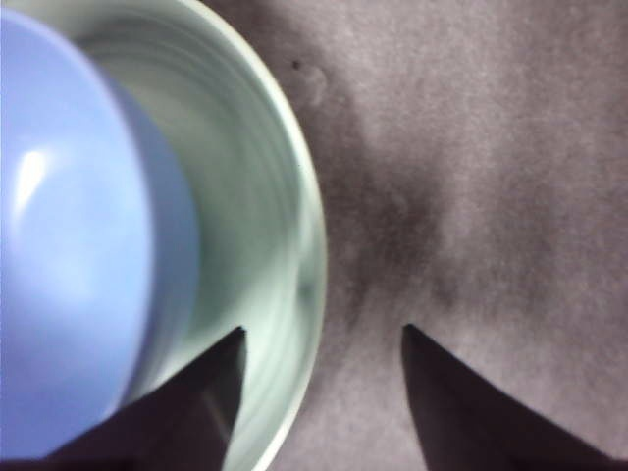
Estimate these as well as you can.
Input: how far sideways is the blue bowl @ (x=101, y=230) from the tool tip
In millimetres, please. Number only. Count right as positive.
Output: -81
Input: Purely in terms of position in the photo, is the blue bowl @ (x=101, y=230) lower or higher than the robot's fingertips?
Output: higher
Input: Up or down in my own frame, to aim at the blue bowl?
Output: up
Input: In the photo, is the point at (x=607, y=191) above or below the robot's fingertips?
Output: above
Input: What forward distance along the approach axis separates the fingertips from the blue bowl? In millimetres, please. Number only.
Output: 47
